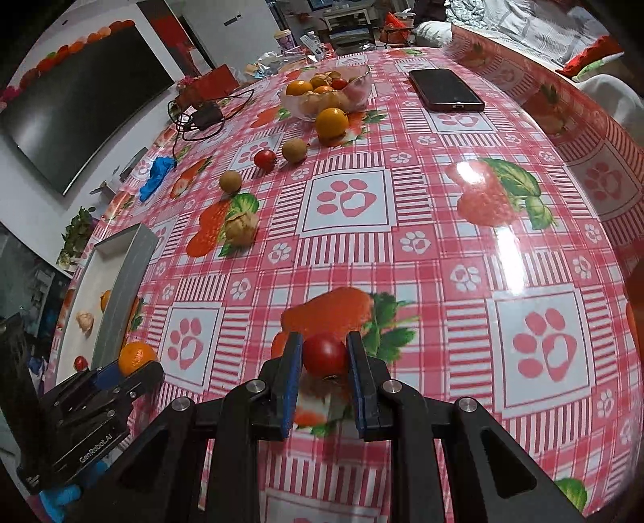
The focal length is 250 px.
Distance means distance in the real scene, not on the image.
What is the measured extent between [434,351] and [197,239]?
23.6 cm

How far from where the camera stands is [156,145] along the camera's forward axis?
470 mm

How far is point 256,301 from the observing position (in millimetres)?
169

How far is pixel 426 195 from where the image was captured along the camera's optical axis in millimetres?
168

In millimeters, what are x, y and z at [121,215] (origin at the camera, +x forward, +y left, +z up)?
(385, 432, 127)

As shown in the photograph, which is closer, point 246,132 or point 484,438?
point 484,438

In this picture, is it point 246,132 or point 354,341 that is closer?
point 354,341

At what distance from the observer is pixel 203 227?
239 millimetres

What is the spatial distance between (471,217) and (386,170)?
0.083 m

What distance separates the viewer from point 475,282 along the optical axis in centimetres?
12.8

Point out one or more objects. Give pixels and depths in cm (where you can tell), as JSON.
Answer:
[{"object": "charger cable", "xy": [203, 116]}, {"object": "phone", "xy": [445, 89], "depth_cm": 22.8}, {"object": "orange", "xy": [332, 123], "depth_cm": 22.2}, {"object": "red cherry tomato", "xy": [325, 353], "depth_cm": 10.6}, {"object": "blue glove", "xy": [157, 176], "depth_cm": 37.2}, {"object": "tray", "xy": [129, 278], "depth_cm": 22.5}]

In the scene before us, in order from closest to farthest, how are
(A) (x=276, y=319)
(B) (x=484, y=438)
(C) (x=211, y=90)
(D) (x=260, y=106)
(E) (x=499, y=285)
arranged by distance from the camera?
(B) (x=484, y=438)
(E) (x=499, y=285)
(A) (x=276, y=319)
(D) (x=260, y=106)
(C) (x=211, y=90)

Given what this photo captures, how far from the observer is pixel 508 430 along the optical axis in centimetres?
8.1

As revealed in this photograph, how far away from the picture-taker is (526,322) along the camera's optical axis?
10.5 cm

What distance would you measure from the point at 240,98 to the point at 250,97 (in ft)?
0.302

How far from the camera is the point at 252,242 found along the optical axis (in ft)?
0.658

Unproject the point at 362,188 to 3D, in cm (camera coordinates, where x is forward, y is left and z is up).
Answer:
(19.1, -3.1, 7.0)

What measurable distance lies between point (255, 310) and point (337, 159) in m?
0.157
